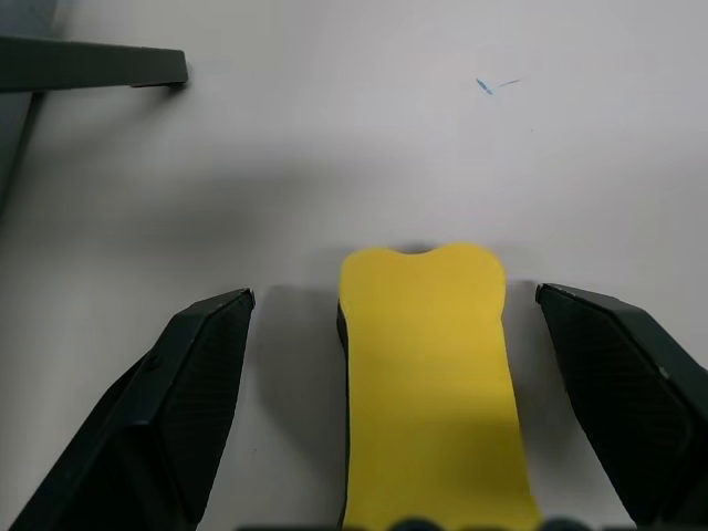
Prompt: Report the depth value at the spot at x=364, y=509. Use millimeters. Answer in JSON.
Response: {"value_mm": 73}

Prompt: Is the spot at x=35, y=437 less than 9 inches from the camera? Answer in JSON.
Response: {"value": true}

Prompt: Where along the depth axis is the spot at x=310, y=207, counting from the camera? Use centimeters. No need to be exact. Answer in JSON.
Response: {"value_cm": 12}

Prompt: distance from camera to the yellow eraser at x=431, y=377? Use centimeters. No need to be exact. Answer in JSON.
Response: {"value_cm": 8}

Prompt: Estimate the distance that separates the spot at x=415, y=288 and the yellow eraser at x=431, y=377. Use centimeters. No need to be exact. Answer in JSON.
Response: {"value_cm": 2}

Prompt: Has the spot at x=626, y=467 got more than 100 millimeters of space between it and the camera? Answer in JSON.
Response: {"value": false}

